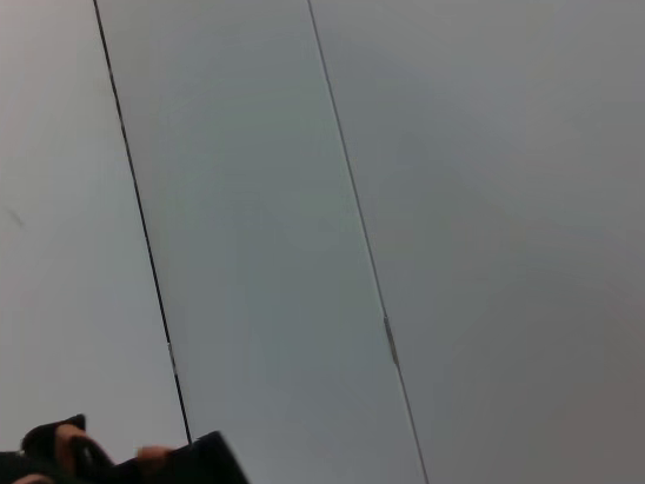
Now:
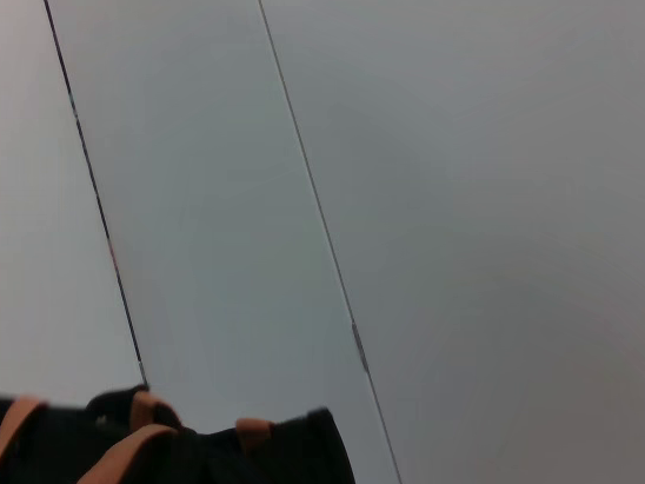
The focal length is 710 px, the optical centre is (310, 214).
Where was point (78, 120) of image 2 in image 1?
[117, 102]
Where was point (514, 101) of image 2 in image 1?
[563, 96]
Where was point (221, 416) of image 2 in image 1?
[248, 403]
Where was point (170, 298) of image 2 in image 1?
[201, 283]
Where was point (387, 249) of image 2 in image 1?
[423, 243]
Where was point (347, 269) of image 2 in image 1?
[381, 262]
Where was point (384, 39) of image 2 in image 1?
[429, 28]
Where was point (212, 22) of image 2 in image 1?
[254, 8]
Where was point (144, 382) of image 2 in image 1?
[173, 365]
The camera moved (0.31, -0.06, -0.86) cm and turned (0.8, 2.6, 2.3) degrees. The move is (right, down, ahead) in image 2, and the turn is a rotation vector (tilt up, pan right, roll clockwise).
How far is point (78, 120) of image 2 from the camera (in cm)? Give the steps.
Match in image 1: (117, 102)
Lens distortion: small
Without the rotation = (117, 102) rotated by (-0.8, -2.6, -2.3) degrees = (78, 119)
Disparity in y = 119 - 120 = -1 px, too small to triangulate
Depth by eye ≈ 99.5 cm
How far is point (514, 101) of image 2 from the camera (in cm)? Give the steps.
Match in image 1: (563, 96)
Lens distortion: small
Without the rotation = (563, 96) rotated by (-0.8, -2.6, -2.3) degrees = (522, 99)
Disparity in x = 522 - 514 = 8 px, too small to triangulate
Depth by eye ≈ 55.0 cm
